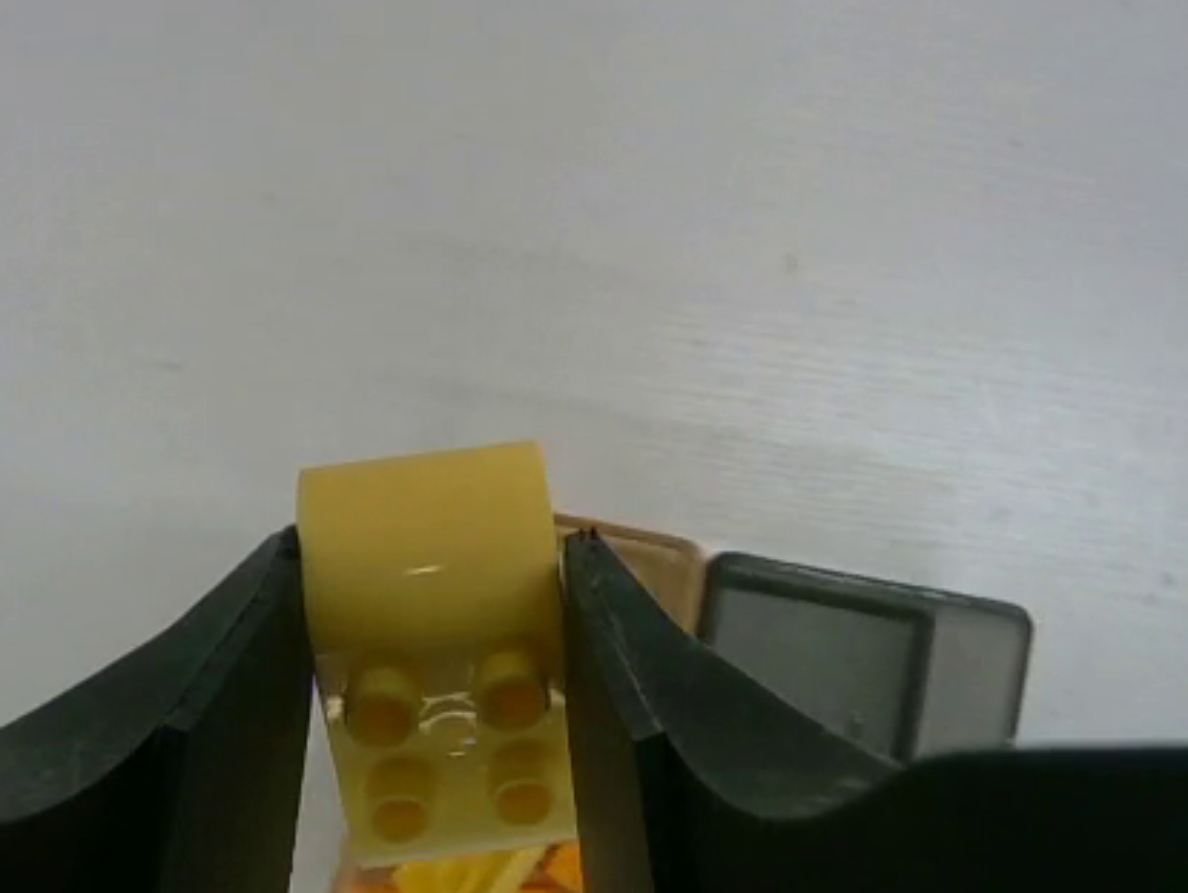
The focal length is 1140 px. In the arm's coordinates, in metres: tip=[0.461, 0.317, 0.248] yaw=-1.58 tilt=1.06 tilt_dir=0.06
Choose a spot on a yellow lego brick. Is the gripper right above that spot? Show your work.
Yellow lego brick: pixel (429, 567)
Going straight down, the gripper lands at: (442, 557)
Error right in the picture ≈ 0.000 m
Error up in the picture ≈ -0.002 m
Picture right, in the arm's axes = (cos(yaw), sin(yaw)) = (cos(-1.58), sin(-1.58)) = (-0.009, -1.000)
Picture up, in the arm's axes = (-sin(yaw), cos(yaw)) = (1.000, -0.009)
Move = error right · picture right + error up · picture up = 0.000 · (-0.009, -1.000) + (-0.002) · (1.000, -0.009) = (-0.002, 0.000) m
Target = tip + move = (0.461, 0.317) + (-0.002, 0.000) = (0.459, 0.317) m
Length of the move = √((-0.002)² + 0.000²) = 0.002 m
Lined up (within 0.02 m)? 0.002 < 0.02, so yes
